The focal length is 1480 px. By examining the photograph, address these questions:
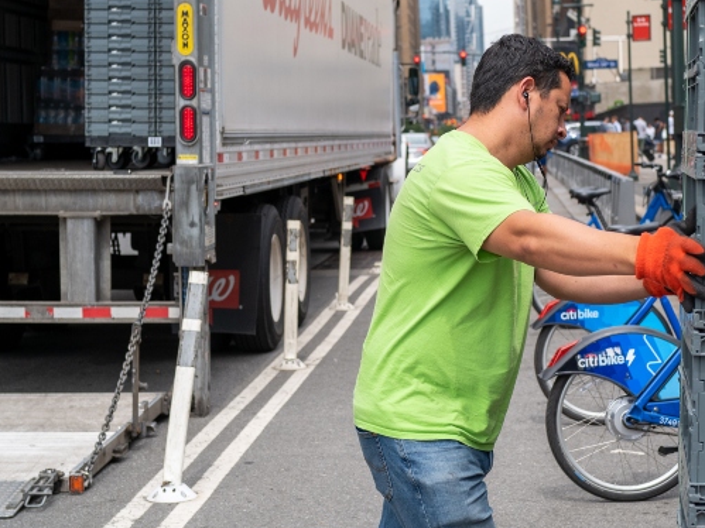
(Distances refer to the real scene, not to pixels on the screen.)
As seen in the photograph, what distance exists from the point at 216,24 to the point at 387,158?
528 inches

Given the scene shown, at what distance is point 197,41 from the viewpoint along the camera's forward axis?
912cm

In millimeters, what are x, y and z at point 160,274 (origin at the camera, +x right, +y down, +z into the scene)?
(-1456, 80, 11413)

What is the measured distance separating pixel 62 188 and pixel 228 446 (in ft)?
6.28

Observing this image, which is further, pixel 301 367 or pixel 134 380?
pixel 301 367

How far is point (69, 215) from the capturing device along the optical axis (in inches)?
363

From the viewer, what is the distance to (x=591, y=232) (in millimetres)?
3491

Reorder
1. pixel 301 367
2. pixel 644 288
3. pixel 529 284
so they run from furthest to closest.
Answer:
pixel 301 367 → pixel 529 284 → pixel 644 288

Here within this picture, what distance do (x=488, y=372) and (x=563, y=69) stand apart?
83 cm

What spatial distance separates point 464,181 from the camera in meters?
3.72

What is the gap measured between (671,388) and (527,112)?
373cm

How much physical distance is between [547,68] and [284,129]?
340 inches

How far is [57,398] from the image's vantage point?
9.43 metres

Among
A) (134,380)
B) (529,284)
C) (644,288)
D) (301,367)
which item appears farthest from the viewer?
(301,367)

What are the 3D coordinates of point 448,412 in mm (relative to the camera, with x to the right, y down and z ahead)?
(252, 389, 3861)

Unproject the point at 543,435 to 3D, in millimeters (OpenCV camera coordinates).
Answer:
(1180, 1062, 9100)

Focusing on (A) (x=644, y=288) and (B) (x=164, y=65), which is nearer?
(A) (x=644, y=288)

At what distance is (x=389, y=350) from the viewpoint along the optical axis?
13.0ft

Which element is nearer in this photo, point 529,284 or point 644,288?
point 644,288

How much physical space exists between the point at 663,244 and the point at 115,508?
15.0 feet

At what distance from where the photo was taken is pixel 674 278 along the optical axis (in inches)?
128

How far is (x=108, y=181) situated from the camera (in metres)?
9.16

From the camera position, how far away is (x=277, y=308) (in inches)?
487
